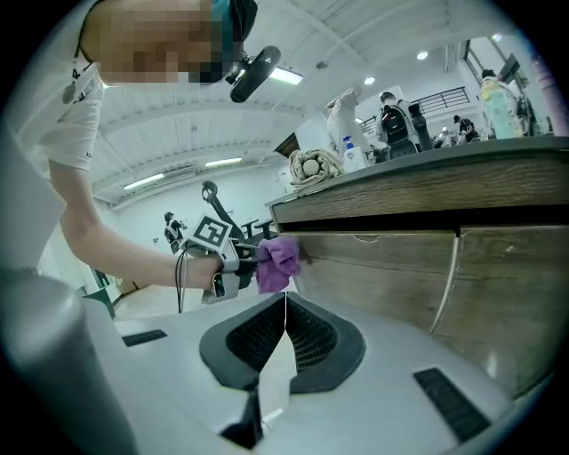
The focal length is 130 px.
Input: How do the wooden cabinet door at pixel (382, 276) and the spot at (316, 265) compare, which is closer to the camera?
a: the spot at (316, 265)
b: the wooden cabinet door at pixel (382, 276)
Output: b
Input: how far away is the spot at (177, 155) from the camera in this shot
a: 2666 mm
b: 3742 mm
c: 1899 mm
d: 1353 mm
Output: a
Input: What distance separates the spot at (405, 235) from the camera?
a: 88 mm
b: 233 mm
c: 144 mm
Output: c
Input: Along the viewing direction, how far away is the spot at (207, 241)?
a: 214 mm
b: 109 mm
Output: a
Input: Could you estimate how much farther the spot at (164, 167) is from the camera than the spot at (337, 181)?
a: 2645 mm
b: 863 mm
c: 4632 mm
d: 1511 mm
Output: a
